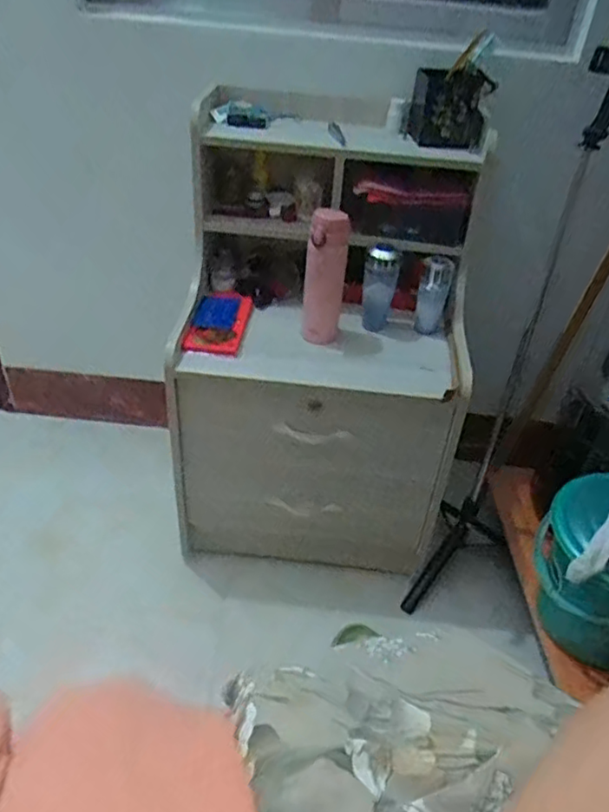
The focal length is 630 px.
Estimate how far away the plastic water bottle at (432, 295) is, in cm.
110.1
